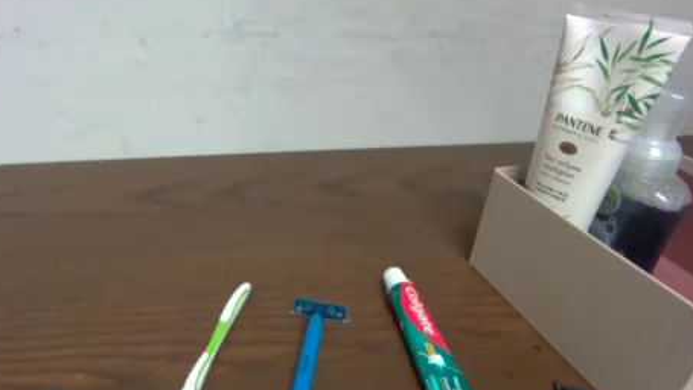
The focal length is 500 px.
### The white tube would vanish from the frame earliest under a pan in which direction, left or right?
left

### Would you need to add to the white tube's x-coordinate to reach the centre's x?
no

